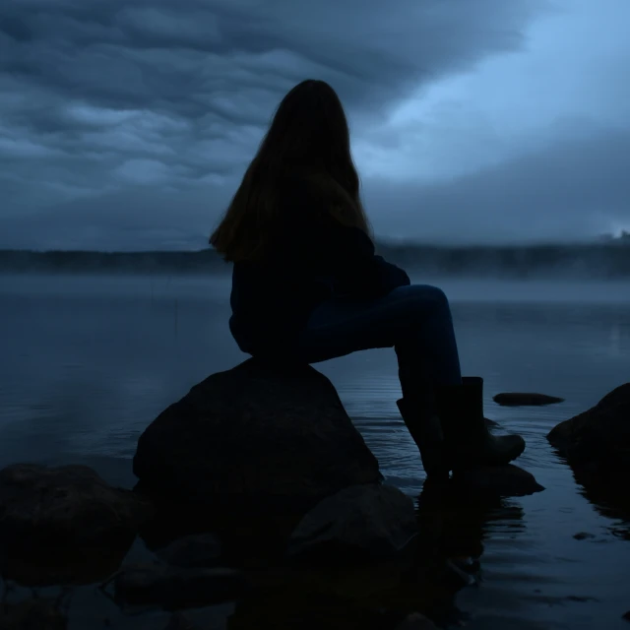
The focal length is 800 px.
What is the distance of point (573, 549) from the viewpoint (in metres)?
3.09

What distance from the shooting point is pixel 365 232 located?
12.3 feet

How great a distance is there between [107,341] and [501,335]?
788 cm

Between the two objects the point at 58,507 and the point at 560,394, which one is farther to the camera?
the point at 560,394

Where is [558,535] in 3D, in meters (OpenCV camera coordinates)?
(1.00, 0.90, 3.27)

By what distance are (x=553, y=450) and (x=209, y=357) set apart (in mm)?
7402

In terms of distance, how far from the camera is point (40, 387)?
8039 mm

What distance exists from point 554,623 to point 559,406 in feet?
15.7

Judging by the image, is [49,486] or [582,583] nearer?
[582,583]

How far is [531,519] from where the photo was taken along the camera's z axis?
3.52 metres

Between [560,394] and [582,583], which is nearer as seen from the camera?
[582,583]

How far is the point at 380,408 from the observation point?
6.55 meters

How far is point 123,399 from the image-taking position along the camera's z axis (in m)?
7.29

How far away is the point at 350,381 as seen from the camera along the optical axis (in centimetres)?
852

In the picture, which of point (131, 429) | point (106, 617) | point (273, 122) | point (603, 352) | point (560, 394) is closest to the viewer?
point (106, 617)

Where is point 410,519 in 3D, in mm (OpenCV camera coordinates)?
(393, 837, 3279)

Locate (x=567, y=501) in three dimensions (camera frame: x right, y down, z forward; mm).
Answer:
(1209, 894, 3834)

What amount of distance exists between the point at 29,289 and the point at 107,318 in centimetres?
4363

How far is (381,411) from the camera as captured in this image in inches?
248

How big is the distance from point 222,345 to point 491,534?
432 inches

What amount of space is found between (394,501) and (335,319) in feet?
3.45

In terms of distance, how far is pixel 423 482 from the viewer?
4.18 metres

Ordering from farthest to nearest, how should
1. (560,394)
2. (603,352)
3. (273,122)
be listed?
(603,352) > (560,394) > (273,122)
